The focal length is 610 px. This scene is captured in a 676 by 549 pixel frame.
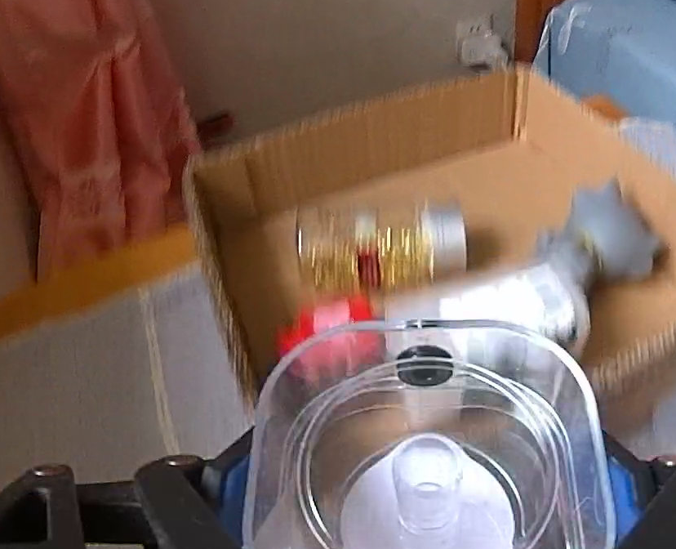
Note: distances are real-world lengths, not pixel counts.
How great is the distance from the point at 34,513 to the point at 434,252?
0.269m

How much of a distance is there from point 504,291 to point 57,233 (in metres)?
0.659

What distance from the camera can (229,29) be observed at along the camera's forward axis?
102.3 centimetres

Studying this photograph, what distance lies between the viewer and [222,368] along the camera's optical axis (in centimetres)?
34.4

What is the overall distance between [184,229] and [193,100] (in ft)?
2.386

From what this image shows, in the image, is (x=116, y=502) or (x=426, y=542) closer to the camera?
(x=116, y=502)

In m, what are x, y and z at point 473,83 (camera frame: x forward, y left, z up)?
(0.404, -0.091, 0.134)

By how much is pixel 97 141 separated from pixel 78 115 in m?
0.044

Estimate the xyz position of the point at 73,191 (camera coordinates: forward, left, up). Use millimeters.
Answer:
(740, 348, 107)

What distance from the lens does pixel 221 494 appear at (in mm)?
103

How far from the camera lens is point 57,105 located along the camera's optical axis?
70.6 cm

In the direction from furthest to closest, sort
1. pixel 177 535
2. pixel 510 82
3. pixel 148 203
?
1. pixel 148 203
2. pixel 510 82
3. pixel 177 535

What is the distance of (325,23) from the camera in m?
1.077

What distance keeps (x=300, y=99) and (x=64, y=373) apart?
0.911 meters

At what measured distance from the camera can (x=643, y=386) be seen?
0.782 ft

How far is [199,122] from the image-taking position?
1.115 metres

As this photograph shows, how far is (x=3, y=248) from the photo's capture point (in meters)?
0.644

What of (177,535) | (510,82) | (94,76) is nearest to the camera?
(177,535)

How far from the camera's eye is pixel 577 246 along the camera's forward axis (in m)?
0.291

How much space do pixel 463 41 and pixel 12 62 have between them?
2.904ft

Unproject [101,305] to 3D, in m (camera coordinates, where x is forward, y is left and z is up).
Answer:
(0.392, 0.161, -0.020)

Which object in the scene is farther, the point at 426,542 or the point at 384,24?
the point at 384,24

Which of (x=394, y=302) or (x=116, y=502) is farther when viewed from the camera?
(x=394, y=302)
